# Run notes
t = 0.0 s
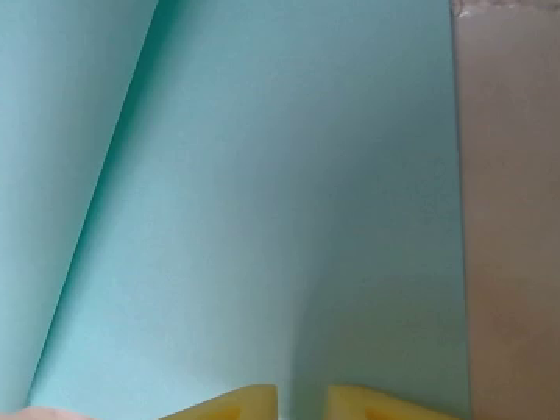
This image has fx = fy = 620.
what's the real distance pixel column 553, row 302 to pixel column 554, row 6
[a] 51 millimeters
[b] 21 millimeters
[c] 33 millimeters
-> [c]
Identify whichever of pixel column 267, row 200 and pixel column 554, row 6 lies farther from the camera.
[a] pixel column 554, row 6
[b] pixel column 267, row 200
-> [b]
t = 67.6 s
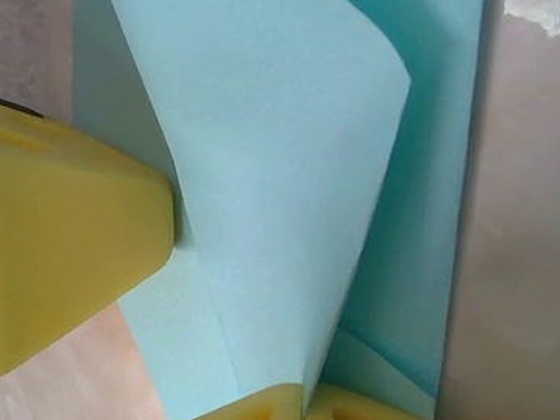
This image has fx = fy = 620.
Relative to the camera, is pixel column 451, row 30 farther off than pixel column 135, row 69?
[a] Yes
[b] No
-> [b]
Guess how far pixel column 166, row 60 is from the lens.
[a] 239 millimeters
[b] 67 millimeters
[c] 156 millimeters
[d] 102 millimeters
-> [d]
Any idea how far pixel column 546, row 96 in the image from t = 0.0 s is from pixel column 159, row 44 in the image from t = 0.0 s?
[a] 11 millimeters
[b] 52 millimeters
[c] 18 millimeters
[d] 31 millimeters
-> [b]
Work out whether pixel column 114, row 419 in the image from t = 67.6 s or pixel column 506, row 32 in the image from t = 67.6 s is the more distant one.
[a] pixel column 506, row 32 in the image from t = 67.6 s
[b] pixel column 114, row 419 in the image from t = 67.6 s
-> [b]
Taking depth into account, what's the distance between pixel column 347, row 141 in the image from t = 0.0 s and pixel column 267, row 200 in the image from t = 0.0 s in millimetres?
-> 16 millimeters
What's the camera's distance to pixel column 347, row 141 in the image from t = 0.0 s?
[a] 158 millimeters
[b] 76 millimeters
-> [b]
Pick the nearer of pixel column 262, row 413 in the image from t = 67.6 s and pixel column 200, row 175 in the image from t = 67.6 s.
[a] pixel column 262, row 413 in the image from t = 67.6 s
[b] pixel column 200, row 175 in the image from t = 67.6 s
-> [a]
